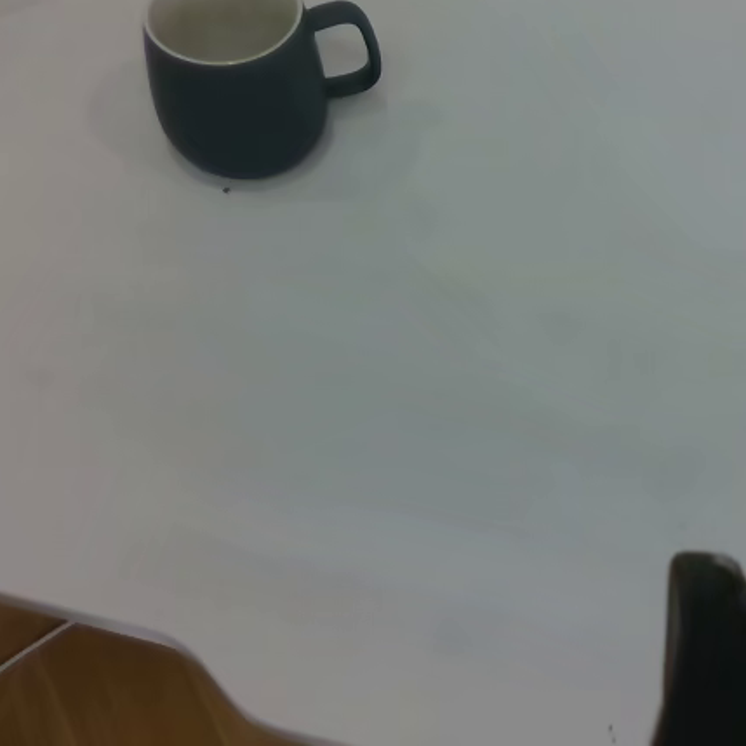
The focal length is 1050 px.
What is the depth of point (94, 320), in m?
0.545
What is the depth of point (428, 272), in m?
0.568
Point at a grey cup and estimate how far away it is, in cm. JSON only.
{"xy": [240, 73], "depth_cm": 52.8}
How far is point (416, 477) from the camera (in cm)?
50.6
